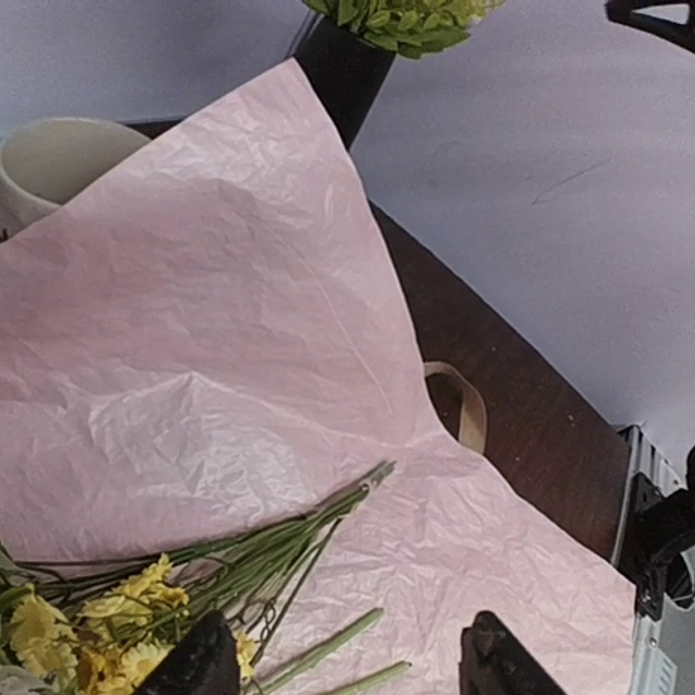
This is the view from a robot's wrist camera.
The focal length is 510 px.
Sideways bump of the beige ribbon located at column 473, row 419 with the gripper: trailing edge is right or left, camera view? left
To nest the vase located at column 347, row 71 onto the cream mug located at column 50, row 158, which horizontal direction must the vase located at column 347, row 71 move as the camera sees it: left or right? left
Which arrow key, right or left, moves a cursor on this image from the beige ribbon located at column 473, row 419 toward the cream mug located at column 50, row 158? left
Reading the photo row by row from the top, which of the cream mug located at column 50, row 158 or the beige ribbon located at column 473, row 419 would you reach first? the cream mug
Lowering the maximum range of a depth filter until one of the cream mug located at column 50, row 158 or the beige ribbon located at column 473, row 419 is dropped, which goes first? the beige ribbon
